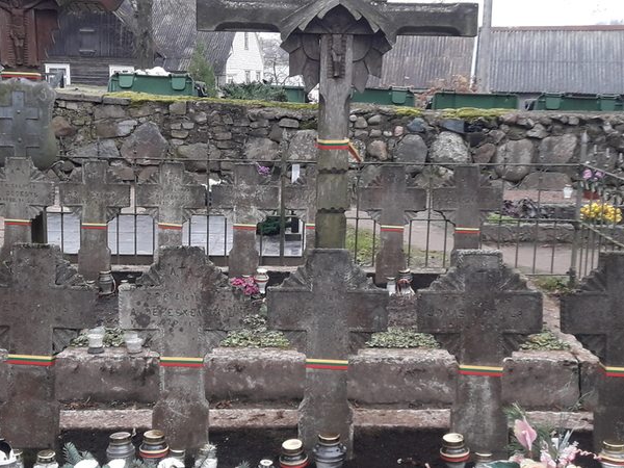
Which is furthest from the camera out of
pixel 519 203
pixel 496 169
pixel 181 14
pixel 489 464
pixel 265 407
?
pixel 181 14

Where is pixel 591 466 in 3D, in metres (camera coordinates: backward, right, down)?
(-4.38, 1.34, 1.12)

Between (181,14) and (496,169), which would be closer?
(496,169)

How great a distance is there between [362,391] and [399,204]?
2.90 meters

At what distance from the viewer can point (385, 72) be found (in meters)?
37.1

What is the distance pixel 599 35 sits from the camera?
105ft

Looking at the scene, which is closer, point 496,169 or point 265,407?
point 265,407

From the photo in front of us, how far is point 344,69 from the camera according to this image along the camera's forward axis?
20.0 feet

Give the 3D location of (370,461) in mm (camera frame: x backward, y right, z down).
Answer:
(-4407, 285, 1104)

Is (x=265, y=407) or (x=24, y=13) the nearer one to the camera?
(x=265, y=407)

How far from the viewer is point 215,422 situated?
477cm

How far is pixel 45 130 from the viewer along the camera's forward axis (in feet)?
25.8

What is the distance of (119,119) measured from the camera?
14854 mm

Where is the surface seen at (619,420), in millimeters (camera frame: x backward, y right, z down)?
(-4398, 1479, 899)

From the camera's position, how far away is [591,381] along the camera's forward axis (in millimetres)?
5695

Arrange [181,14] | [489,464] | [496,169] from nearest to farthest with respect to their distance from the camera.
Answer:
[489,464]
[496,169]
[181,14]

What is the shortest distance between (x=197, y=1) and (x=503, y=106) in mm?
10928

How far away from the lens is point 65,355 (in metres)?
5.68

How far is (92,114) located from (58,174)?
220 cm

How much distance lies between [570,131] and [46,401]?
11.9 metres

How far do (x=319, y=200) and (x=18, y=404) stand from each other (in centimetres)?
276

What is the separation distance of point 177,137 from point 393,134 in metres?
3.58

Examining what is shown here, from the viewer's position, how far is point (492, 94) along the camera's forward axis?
16.1 metres
